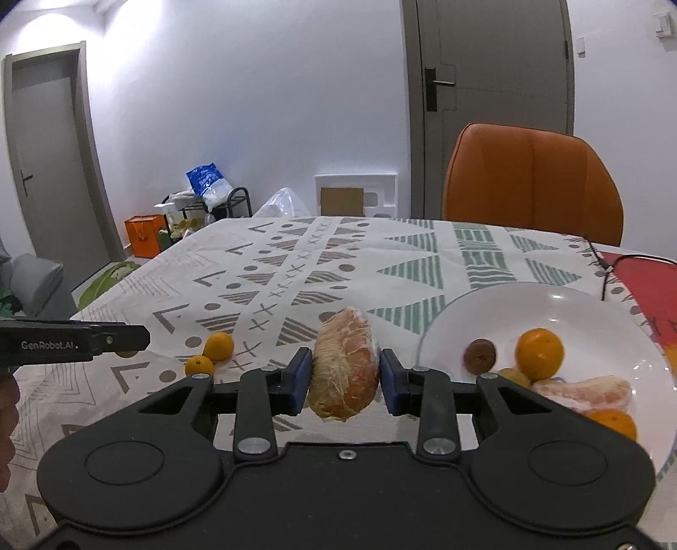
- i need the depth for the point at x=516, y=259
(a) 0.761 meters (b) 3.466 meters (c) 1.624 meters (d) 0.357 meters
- (d)
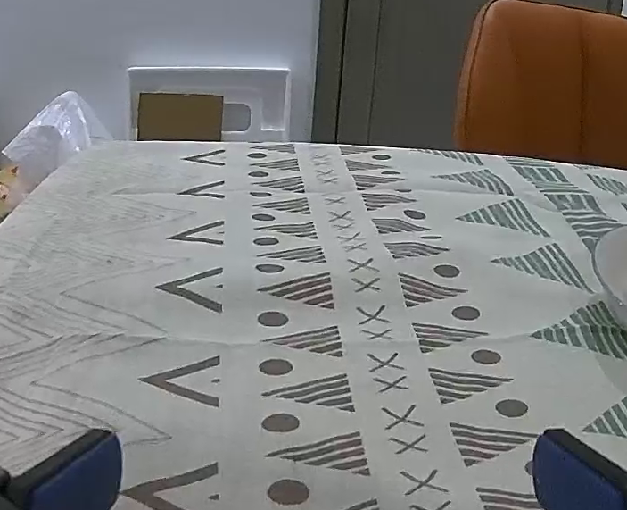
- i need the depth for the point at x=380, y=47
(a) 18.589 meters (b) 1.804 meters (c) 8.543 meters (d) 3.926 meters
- (b)
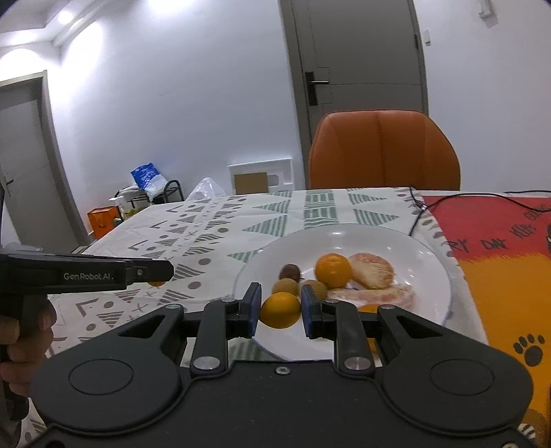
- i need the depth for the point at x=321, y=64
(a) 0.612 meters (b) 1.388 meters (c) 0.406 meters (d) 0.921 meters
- (b)
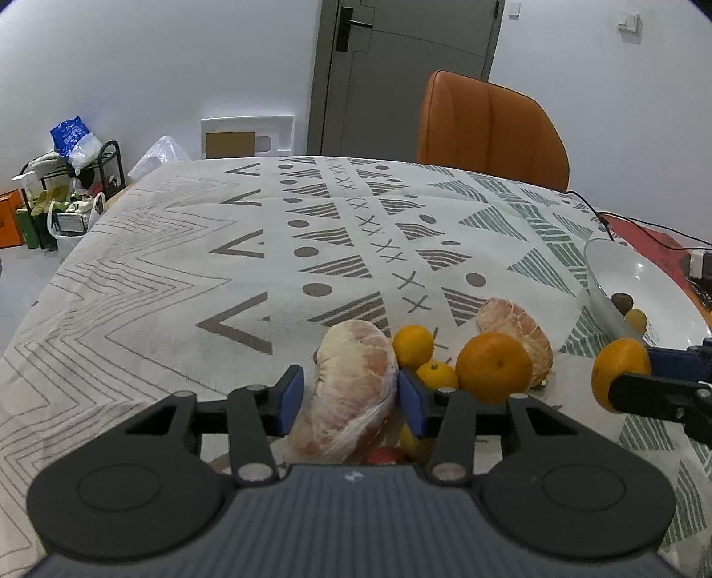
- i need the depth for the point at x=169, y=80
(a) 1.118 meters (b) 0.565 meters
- (a)
